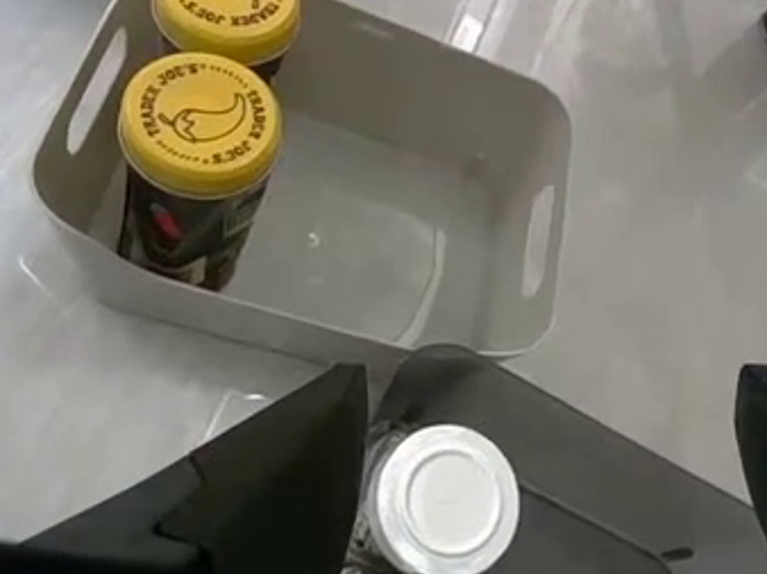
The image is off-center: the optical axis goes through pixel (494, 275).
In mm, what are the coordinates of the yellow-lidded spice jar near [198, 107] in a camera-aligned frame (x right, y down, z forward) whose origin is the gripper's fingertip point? (-105, -72, 126)
